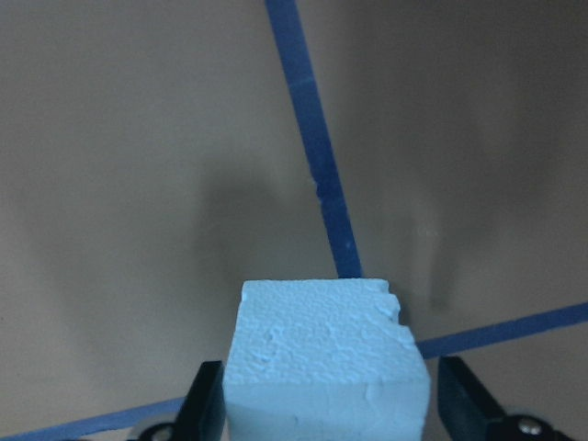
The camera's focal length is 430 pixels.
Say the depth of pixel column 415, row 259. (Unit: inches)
6.6 inches
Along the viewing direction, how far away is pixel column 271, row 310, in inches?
5.7 inches
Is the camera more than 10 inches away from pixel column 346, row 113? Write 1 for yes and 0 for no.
0
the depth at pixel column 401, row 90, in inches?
5.8 inches
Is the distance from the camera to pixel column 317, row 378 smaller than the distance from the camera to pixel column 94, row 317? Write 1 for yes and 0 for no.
1
